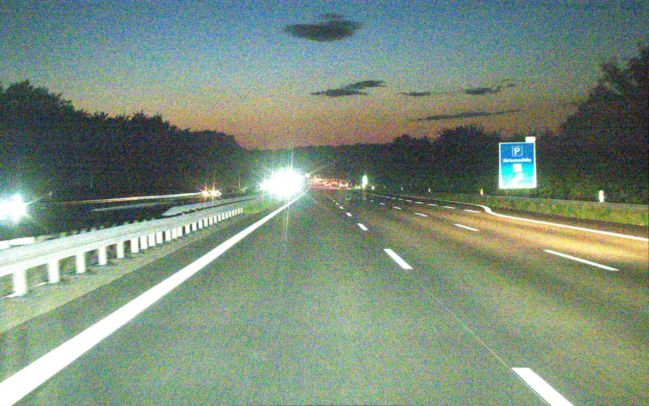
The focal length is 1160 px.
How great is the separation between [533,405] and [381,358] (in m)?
2.45

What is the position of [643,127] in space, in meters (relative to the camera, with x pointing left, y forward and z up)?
(-15.23, 55.00, 3.35)

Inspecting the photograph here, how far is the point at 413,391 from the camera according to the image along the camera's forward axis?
865cm

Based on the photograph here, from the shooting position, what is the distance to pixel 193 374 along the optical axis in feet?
30.8

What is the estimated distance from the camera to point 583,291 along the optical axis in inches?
663

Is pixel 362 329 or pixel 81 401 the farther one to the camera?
pixel 362 329

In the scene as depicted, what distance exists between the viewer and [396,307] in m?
14.4

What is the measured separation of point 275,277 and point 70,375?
31.7 feet

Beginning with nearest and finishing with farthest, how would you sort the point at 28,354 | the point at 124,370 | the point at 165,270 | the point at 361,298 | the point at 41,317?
the point at 124,370 → the point at 28,354 → the point at 41,317 → the point at 361,298 → the point at 165,270

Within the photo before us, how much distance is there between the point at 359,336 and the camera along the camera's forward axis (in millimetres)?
11691

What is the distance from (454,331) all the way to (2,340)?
4.61 meters

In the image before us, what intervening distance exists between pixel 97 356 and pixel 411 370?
2.83m

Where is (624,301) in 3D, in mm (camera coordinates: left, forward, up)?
(-3994, 15317, -1347)

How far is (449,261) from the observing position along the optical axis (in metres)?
23.2

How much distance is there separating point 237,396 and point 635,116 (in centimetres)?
4933

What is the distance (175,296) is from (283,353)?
554 centimetres

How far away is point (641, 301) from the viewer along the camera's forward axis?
50.9 feet

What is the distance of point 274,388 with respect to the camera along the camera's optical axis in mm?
8769

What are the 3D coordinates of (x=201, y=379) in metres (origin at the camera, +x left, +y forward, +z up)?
(0.96, 9.18, -1.42)

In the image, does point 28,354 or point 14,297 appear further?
point 14,297

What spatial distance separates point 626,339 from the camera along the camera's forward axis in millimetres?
11699

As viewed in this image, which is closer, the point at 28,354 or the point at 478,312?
the point at 28,354

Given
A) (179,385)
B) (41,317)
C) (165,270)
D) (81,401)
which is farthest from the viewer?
(165,270)
